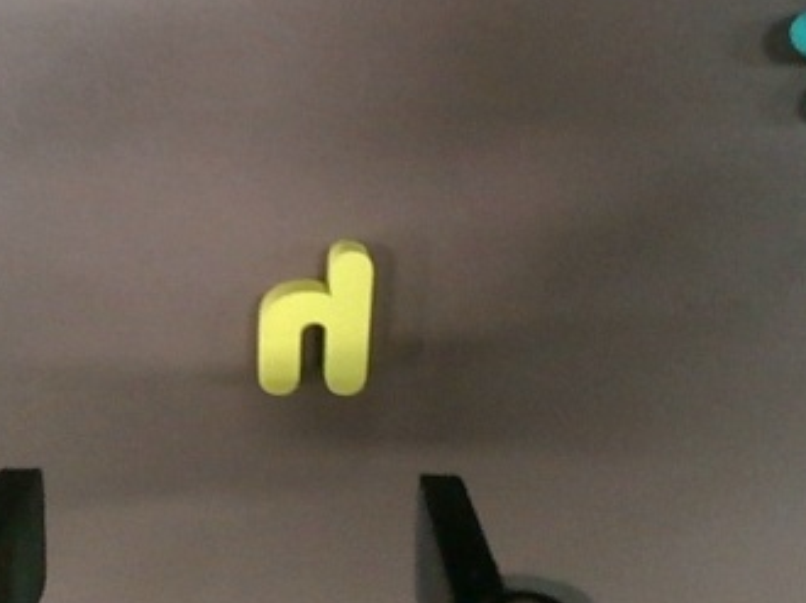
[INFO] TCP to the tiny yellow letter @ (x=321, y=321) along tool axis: 3.9 centimetres
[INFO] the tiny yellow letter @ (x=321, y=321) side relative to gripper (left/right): Right
